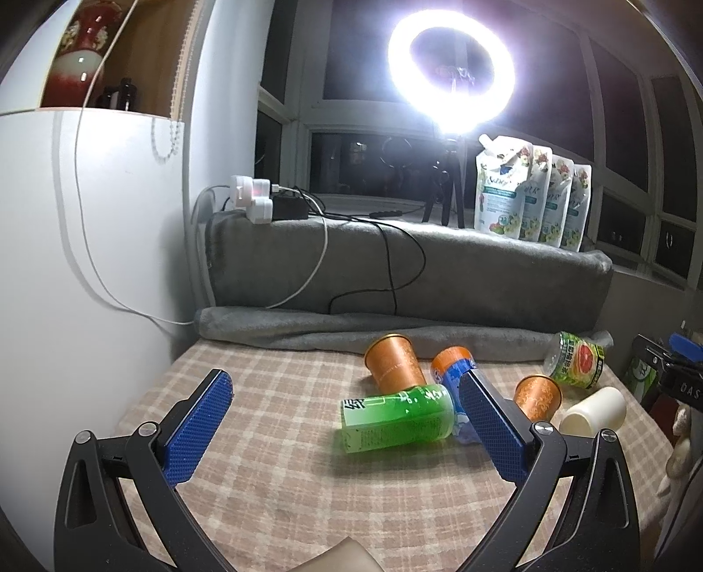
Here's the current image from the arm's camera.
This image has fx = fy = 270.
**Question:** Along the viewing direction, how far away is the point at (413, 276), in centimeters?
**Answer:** Roughly 43 centimeters from the viewpoint.

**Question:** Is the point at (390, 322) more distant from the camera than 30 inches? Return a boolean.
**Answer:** False

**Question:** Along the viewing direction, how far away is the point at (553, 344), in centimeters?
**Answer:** Somewhere near 38 centimeters.

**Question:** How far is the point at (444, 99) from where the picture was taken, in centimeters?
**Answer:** The point at (444, 99) sits about 40 centimeters away.

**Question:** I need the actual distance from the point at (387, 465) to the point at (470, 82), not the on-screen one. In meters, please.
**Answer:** They're about 0.67 meters apart.

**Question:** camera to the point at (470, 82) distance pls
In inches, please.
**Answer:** Depth: 15 inches.

